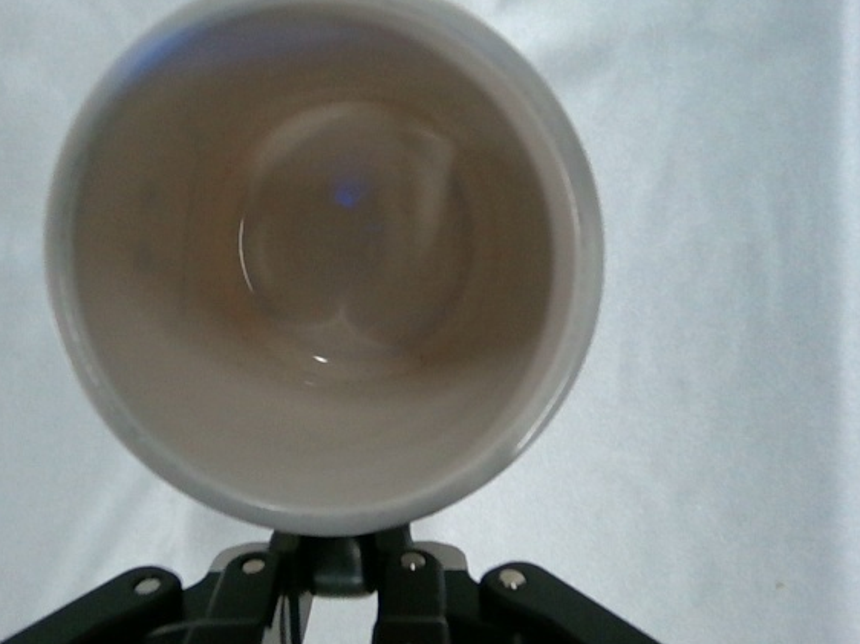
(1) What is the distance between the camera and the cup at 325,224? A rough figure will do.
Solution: Close to 18 centimetres.
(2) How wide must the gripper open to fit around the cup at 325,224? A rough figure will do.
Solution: 11 centimetres, roughly.
